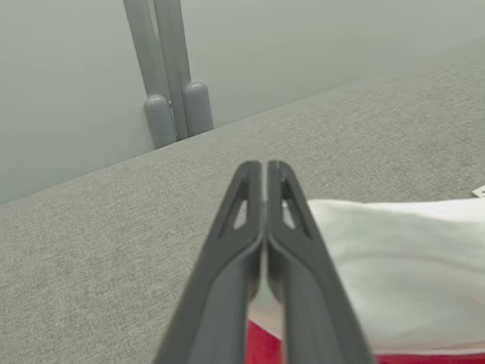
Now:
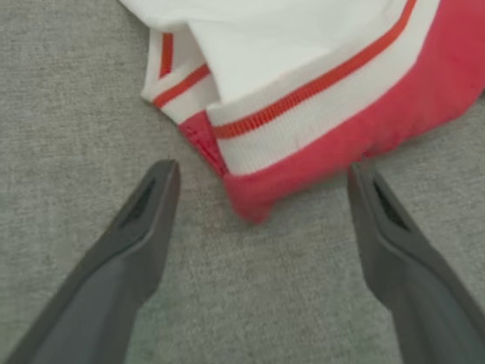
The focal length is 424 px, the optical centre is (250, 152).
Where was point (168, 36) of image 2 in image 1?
out of view
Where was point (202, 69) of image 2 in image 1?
out of view
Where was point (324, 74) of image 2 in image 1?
out of view
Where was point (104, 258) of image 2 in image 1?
on the gripper
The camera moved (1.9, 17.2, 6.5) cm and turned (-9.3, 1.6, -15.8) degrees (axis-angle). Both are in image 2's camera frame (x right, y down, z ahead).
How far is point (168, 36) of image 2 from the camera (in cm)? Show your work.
Same point in image 1: out of view, so can't triangulate
Depth ≈ 13.7 cm
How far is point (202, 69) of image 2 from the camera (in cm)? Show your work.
Same point in image 1: out of view, so can't triangulate
Depth ≈ 12.8 cm
